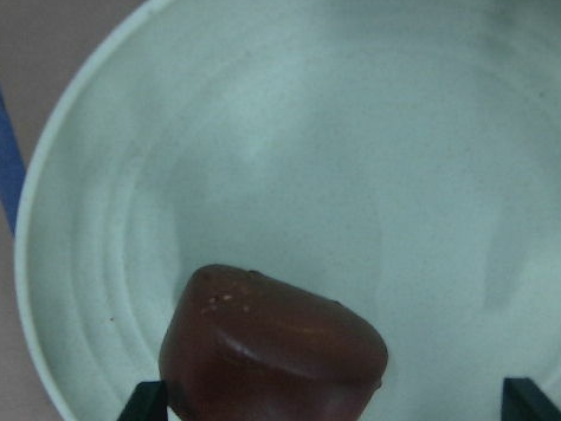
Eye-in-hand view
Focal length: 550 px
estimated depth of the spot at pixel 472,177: 6.2 inches.
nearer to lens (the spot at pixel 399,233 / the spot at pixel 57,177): The spot at pixel 57,177.
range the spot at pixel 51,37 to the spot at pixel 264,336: 3.9 inches.
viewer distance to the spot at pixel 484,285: 6.8 inches.
